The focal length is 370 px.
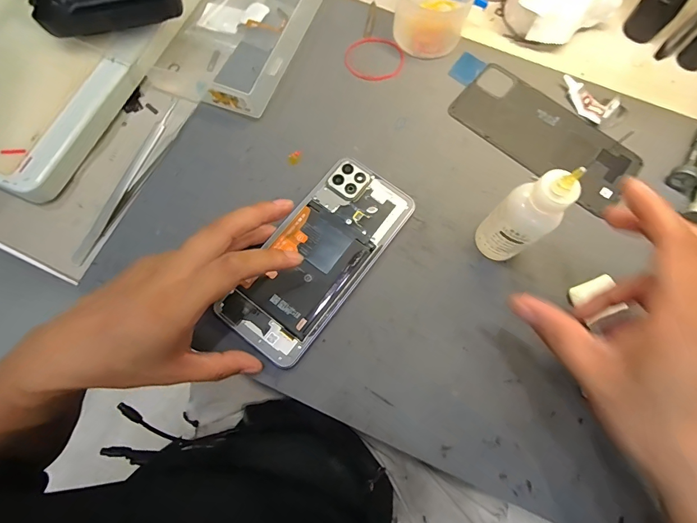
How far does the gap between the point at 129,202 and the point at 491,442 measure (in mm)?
324

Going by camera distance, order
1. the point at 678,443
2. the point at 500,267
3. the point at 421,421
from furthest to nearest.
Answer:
the point at 500,267 → the point at 421,421 → the point at 678,443

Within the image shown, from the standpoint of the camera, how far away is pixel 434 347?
0.27m

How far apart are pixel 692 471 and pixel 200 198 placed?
1.090 ft

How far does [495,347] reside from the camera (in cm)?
26.7

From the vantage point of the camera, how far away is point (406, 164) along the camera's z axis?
0.31m

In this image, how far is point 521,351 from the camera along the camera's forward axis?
10.46 inches

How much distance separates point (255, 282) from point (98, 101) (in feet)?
0.66

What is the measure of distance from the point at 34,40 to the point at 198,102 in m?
0.14

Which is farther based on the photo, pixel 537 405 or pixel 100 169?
pixel 100 169

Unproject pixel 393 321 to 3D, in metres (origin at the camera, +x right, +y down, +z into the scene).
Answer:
(0.033, 0.044, 0.269)

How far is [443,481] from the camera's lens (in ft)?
1.63

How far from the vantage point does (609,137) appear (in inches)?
12.42

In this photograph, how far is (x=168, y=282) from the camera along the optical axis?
211 millimetres

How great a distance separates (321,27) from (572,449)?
0.40m

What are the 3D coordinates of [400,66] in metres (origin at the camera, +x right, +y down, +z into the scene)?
(0.048, -0.177, 0.334)

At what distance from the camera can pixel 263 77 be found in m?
0.29

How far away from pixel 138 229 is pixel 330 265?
0.510 ft

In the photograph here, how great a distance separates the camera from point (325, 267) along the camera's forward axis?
27.4 centimetres

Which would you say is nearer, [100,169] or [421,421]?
[421,421]

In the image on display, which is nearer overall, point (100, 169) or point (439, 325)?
point (439, 325)

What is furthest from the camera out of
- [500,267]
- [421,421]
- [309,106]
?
[309,106]

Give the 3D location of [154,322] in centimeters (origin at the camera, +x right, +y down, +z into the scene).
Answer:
(-10.7, 3.4, 20.4)
